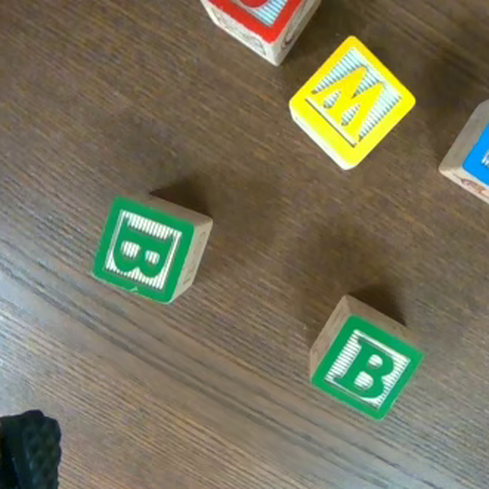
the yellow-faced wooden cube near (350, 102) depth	15.4 cm
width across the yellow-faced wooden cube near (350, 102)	3.1 cm
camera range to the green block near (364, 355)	16.7 cm
